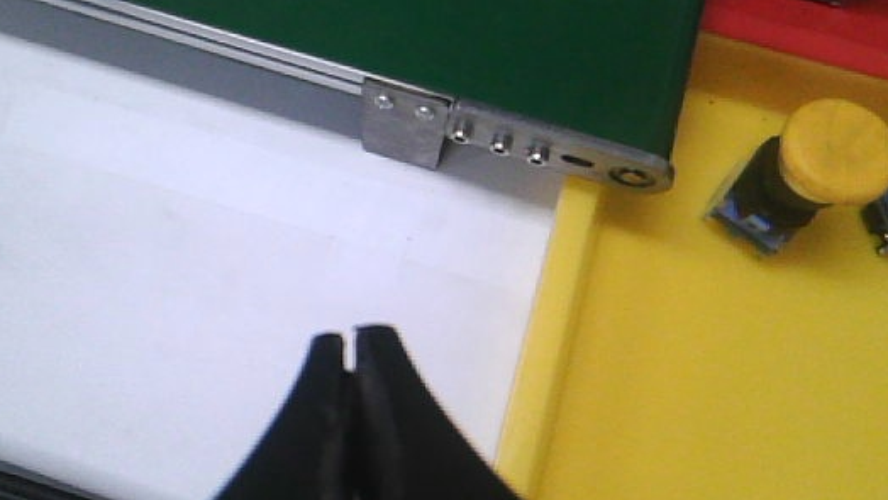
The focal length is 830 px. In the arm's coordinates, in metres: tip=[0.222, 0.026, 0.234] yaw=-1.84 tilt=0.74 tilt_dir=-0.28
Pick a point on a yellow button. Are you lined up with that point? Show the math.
Yellow button: pixel (836, 155)
Spot straight below the gripper: (360, 466)
Offset right in the image ≈ 0.160 m
Offset up in the image ≈ 0.093 m
Image right, in the arm's axes = (cos(yaw), sin(yaw)) = (cos(-1.84), sin(-1.84)) = (-0.266, -0.964)
Image up, in the arm's axes = (-sin(yaw), cos(yaw)) = (0.964, -0.266)
Move = offset right × image right + offset up × image up = 0.160 × (-0.266, -0.964) + 0.093 × (0.964, -0.266) = (0.047, -0.179) m
Goal = tip + move = (0.222, 0.026) + (0.047, -0.179) = (0.269, -0.153) m
Distance to move = √(0.047² + (-0.179)²) = 0.185 m
Lined up (within 0.02 m)? 0.185 ≥ 0.02, so no
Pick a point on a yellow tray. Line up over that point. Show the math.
Yellow tray: pixel (700, 429)
Spot straight below the gripper: (360, 466)
Offset right in the image ≈ 0.131 m
Offset up in the image ≈ 0.011 m
Image right, in the arm's axes = (cos(yaw), sin(yaw)) = (cos(-1.84), sin(-1.84)) = (-0.266, -0.964)
Image up, in the arm's axes = (-sin(yaw), cos(yaw)) = (0.964, -0.266)
Move = offset right × image right + offset up × image up = 0.131 × (-0.266, -0.964) + 0.011 × (0.964, -0.266) = (-0.024, -0.129) m
Goal = tip + move = (0.222, 0.026) + (-0.024, -0.129) = (0.198, -0.103) m
Distance to move = √((-0.024)² + (-0.129)²) = 0.131 m
Lined up already (within 0.02 m)? 0.131 ≥ 0.02, so no
